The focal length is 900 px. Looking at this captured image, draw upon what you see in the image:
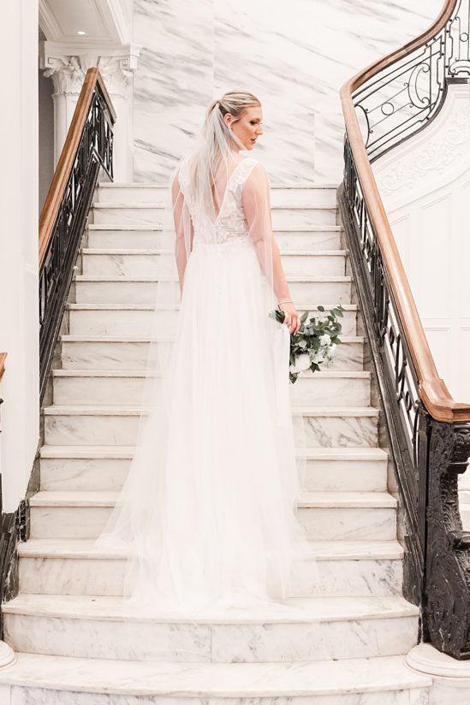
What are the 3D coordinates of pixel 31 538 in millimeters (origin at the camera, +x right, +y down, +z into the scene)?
(-967, 882, 4278)

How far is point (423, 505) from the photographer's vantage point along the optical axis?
3.87 m

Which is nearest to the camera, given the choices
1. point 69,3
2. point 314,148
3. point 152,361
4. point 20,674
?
point 20,674

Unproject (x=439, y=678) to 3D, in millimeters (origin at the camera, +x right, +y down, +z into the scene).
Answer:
(775, 1237, 3470)

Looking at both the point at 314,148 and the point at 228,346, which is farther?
the point at 314,148

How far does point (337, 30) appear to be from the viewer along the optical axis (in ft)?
31.6

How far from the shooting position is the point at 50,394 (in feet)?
16.8

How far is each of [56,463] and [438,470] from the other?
6.30ft

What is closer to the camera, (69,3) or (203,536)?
(203,536)

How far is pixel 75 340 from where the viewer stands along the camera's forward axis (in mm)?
5444

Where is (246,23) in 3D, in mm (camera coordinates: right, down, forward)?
(121, -3564, 9616)

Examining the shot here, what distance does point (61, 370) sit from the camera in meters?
5.21

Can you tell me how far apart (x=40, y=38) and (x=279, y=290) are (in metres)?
6.88

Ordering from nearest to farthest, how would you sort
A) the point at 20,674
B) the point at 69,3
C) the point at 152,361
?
the point at 20,674
the point at 152,361
the point at 69,3

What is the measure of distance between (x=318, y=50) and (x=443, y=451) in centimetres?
692

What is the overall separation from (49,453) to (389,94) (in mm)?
6549

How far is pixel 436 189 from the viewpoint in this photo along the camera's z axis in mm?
7401

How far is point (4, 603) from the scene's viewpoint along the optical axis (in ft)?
12.5

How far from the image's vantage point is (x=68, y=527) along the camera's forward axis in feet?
14.1

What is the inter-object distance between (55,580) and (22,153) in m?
1.93

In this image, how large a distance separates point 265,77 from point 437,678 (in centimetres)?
747

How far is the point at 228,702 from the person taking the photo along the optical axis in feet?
11.0

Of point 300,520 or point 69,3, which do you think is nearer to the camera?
point 300,520
